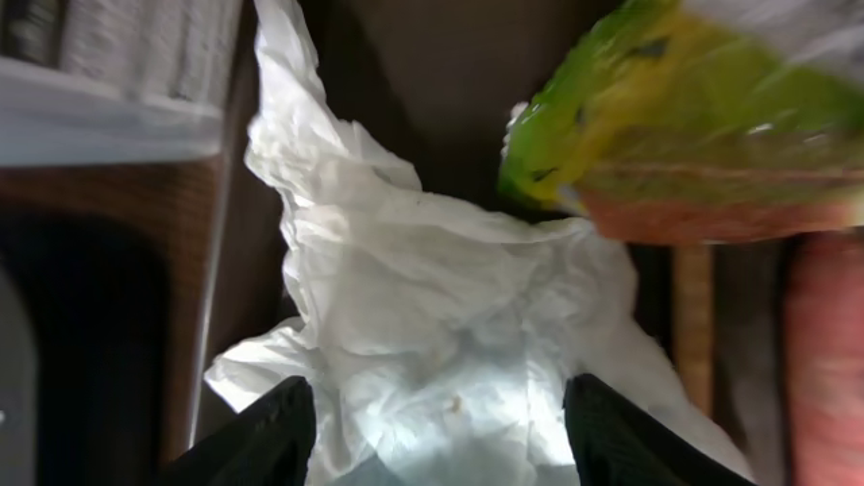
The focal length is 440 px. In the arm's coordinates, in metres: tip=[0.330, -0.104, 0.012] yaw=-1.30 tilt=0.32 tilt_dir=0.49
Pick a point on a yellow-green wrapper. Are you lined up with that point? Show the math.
Yellow-green wrapper: pixel (689, 122)
Where the gripper would land: (431, 399)
Gap right in the picture ≈ 0.041 m
Gap up in the picture ≈ 0.056 m
Picture right, in the arm's axes = (cos(yaw), sin(yaw)) = (cos(-1.30), sin(-1.30)) = (0.267, -0.964)
Picture up, in the arm's axes = (-sin(yaw), cos(yaw)) = (0.964, 0.267)
Move = gap right × picture right + gap up × picture up = 0.041 × (0.267, -0.964) + 0.056 × (0.964, 0.267) = (0.065, -0.025) m
Goal = tip + move = (0.330, -0.104) + (0.065, -0.025) = (0.395, -0.129) m
Distance to move = √(0.065² + (-0.025)²) = 0.070 m
Lined up (within 0.02 m)? 0.070 ≥ 0.02, so no
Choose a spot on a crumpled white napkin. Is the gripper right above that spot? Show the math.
Crumpled white napkin: pixel (432, 311)
Where the gripper would land: (431, 399)
Gap right in the picture ≈ 0.000 m
Gap up in the picture ≈ 0.019 m
Picture right, in the arm's axes = (cos(yaw), sin(yaw)) = (cos(-1.30), sin(-1.30)) = (0.267, -0.964)
Picture up, in the arm's axes = (-sin(yaw), cos(yaw)) = (0.964, 0.267)
Move = gap right × picture right + gap up × picture up = 0.000 × (0.267, -0.964) + 0.019 × (0.964, 0.267) = (0.018, 0.005) m
Goal = tip + move = (0.330, -0.104) + (0.018, 0.005) = (0.348, -0.099) m
Distance to move = √(0.018² + 0.005²) = 0.019 m
Lined up (within 0.02 m)? 0.019 < 0.02, so yes
